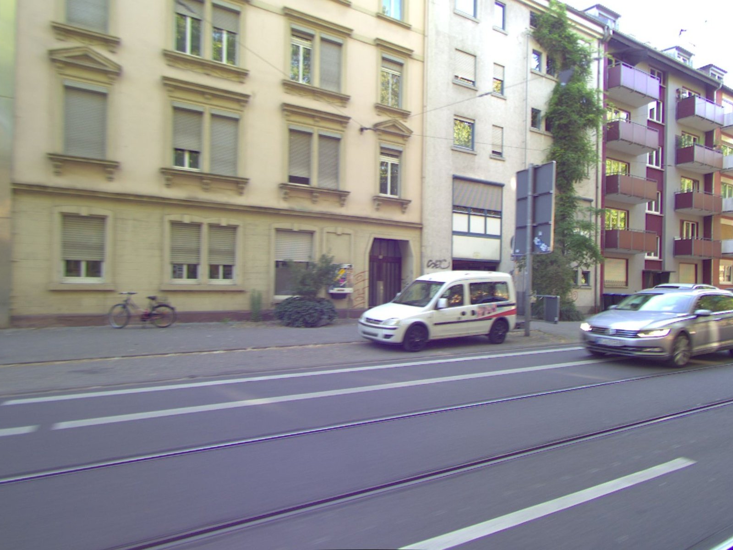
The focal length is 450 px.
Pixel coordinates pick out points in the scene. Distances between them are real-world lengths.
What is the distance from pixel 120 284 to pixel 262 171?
18.0 feet

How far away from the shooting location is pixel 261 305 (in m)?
15.1

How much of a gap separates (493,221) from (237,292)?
11.8 meters

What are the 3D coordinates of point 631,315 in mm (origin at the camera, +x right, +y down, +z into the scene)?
(5450, 792, 9188)

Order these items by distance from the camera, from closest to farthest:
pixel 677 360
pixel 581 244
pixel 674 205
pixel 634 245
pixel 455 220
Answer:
pixel 677 360 < pixel 455 220 < pixel 581 244 < pixel 634 245 < pixel 674 205

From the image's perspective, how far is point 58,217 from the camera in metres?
12.5

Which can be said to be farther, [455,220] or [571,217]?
[571,217]

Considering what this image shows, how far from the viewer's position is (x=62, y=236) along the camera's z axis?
1252cm

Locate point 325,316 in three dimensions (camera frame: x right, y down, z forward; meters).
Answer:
(-1.26, 1.19, 13.69)

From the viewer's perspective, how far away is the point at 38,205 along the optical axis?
39.8 feet

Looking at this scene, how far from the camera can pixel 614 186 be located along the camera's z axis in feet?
78.6

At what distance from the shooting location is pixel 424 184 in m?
18.4

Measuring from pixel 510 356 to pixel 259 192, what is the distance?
32.0ft

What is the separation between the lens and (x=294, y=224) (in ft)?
51.1

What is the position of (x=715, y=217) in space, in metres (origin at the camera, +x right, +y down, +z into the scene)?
(23.07, -3.64, 29.49)

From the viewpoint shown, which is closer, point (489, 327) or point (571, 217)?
point (489, 327)

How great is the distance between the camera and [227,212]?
14.6 m

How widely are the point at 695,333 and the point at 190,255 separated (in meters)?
13.2

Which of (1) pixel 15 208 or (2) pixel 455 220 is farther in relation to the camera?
(2) pixel 455 220

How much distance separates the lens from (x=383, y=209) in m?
17.5

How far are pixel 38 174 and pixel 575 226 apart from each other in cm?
2251

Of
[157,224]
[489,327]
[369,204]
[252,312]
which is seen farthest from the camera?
[369,204]

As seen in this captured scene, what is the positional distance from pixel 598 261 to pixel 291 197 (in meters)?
17.6
